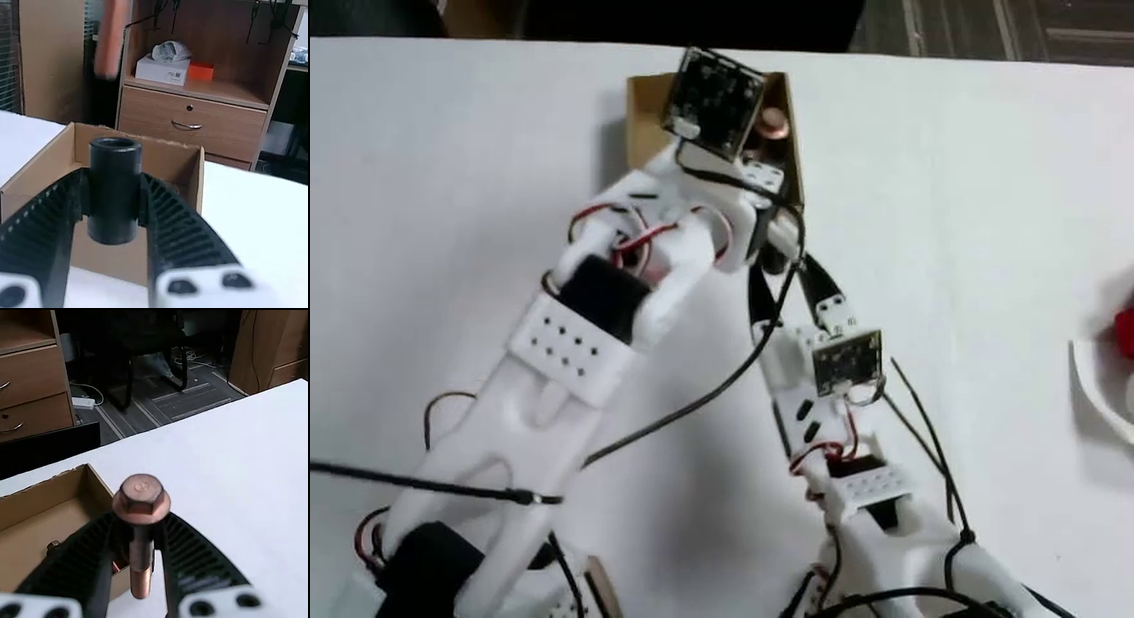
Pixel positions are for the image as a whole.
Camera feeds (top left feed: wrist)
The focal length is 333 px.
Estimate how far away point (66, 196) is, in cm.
10.8
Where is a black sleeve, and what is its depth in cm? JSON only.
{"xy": [113, 192], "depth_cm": 11.9}
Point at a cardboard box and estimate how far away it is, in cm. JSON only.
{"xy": [33, 179], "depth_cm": 28.1}
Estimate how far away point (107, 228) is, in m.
0.121
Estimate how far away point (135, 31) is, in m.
0.991
